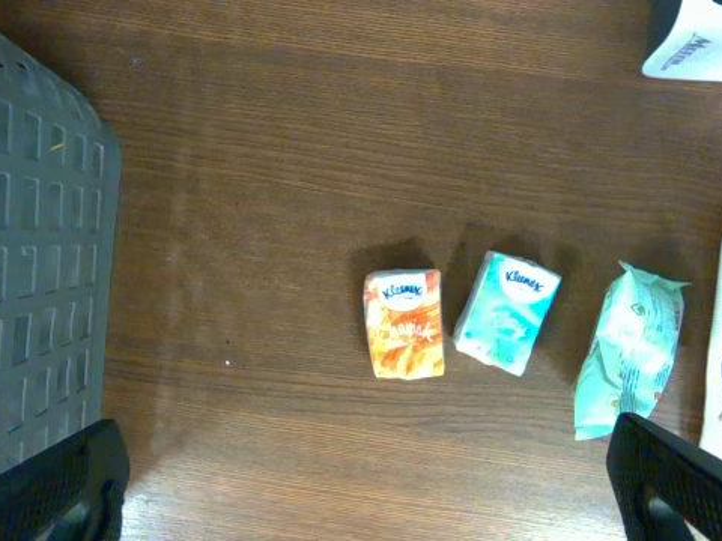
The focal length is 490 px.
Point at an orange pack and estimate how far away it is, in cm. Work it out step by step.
Position in the image: (402, 292)
Endpoints: (401, 271), (406, 380)
Apparent span = sqrt((406 - 401)**2 + (380 - 271)**2) = 109 px
True span ~ 7.8 cm
Depth = focal length * true span / apparent span = 490 * 7.8 / 109 = 35.1 cm
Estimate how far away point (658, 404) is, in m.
0.368
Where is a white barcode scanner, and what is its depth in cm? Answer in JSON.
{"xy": [719, 39], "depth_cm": 30.0}
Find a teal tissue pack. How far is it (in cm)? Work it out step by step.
Position in the image: (515, 286)
Endpoints: (484, 363), (526, 260)
Apparent span = sqrt((526 - 484)**2 + (363 - 260)**2) = 111 px
True span ~ 7.8 cm
Depth = focal length * true span / apparent span = 490 * 7.8 / 111 = 34.4 cm
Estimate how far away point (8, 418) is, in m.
0.259
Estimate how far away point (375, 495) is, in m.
0.381
